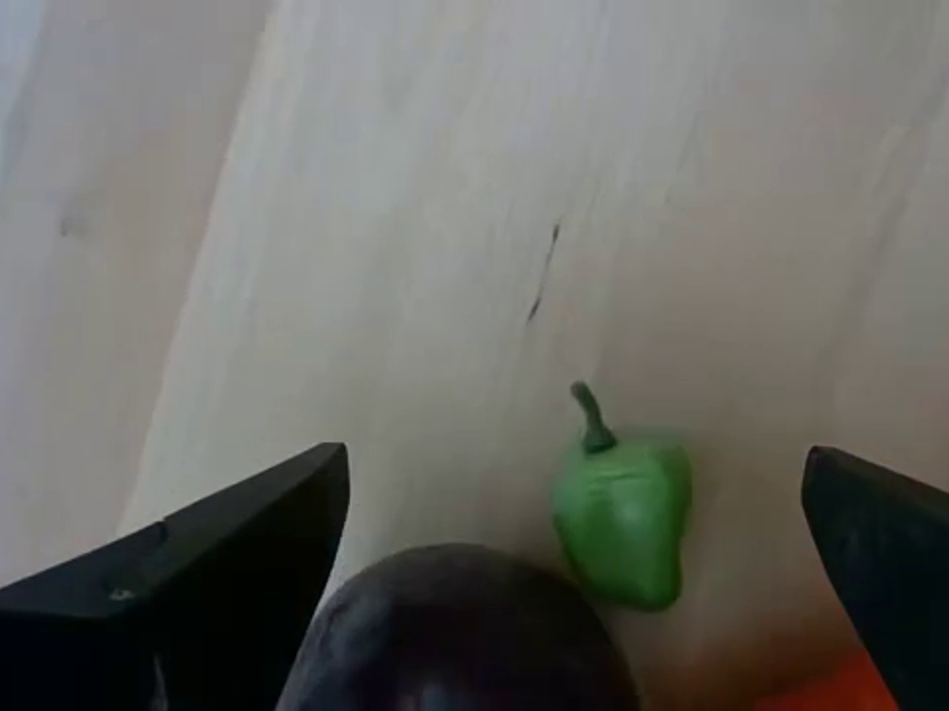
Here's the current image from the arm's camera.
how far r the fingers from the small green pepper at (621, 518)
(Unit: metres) Roughly 0.013 m.
